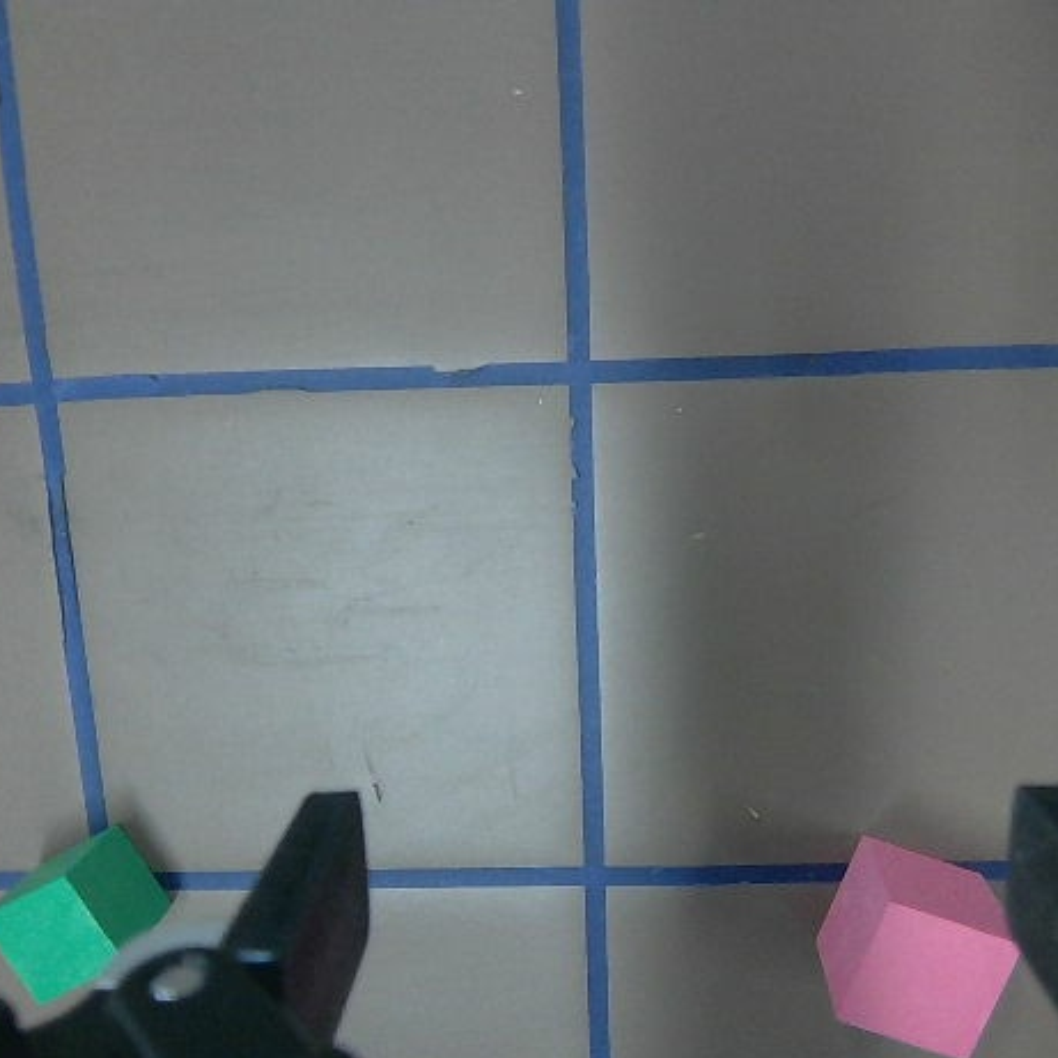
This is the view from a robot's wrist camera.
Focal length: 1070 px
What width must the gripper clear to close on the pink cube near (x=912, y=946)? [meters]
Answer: 0.086 meters
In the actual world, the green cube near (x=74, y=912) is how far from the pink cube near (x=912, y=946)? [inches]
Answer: 14.2 inches
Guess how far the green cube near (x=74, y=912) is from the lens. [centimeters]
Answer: 46.8 centimeters
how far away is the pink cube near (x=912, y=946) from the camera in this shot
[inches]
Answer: 17.5 inches
